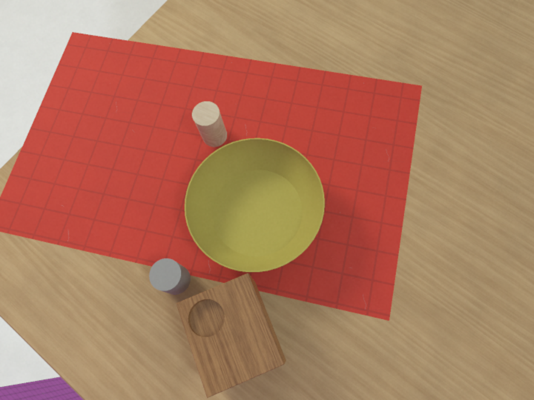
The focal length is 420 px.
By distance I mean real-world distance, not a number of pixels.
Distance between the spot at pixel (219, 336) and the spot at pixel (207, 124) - 8.4 inches
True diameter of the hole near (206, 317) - 1.3 inches
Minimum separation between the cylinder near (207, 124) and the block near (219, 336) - 6.4 inches
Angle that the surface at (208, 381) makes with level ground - 0°
